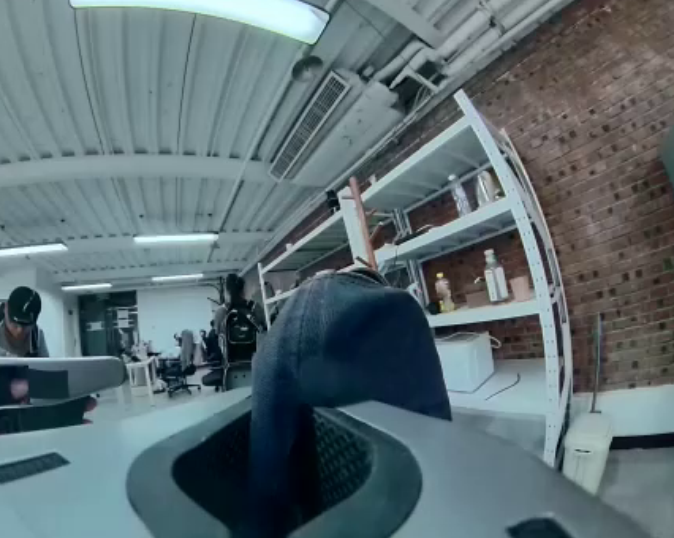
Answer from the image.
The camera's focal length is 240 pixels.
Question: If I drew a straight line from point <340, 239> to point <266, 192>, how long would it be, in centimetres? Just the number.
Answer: 139.8

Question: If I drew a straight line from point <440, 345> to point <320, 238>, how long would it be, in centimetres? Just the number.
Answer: 142.4

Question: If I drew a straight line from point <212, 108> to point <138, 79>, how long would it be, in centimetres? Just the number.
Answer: 62.8

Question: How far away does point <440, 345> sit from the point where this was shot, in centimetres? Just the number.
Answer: 126.8

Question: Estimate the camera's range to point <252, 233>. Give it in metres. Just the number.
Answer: 4.272

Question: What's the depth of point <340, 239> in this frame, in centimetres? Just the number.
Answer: 249.6

